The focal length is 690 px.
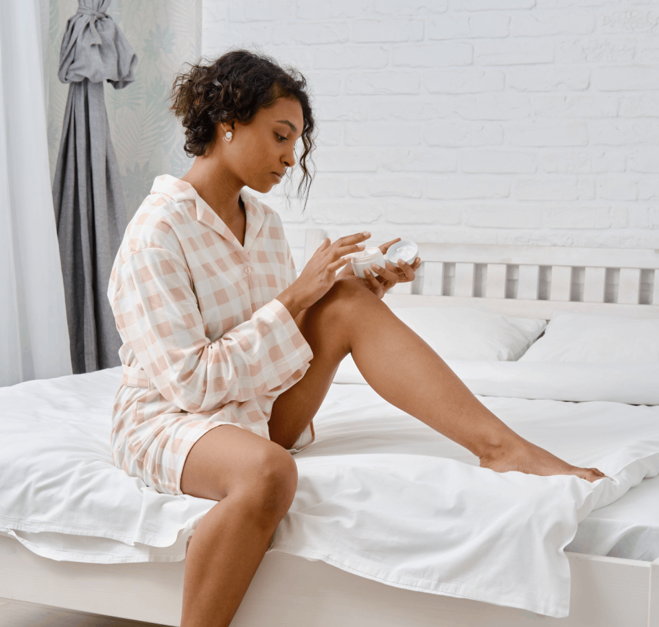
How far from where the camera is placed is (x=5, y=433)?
1.13m

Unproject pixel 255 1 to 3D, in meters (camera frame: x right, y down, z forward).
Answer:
(-0.27, -1.13, 2.51)

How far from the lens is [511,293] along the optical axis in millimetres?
2311

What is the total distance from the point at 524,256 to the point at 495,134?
0.42 m

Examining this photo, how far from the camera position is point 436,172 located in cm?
234

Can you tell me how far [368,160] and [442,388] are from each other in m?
1.51

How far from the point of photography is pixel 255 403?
1.09 m

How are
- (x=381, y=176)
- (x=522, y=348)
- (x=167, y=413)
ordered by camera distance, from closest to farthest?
(x=167, y=413)
(x=522, y=348)
(x=381, y=176)

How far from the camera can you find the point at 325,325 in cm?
114

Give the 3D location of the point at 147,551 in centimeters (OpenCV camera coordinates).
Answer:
(-24, 31, 91)

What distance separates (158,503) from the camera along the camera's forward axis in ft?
3.01

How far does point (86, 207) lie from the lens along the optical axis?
246 cm

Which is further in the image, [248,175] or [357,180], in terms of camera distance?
[357,180]

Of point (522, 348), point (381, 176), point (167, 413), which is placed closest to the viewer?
point (167, 413)

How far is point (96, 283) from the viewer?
8.28 ft

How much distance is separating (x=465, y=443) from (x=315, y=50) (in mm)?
1818

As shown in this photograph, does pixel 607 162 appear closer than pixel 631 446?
No

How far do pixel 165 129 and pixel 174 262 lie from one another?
194 cm

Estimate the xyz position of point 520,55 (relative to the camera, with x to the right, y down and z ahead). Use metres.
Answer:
(0.62, -0.84, 2.24)

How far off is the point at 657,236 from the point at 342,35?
1.24 meters

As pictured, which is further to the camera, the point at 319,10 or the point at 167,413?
the point at 319,10

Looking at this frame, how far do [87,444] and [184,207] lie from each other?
1.40 feet

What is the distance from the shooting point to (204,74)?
1.16 metres
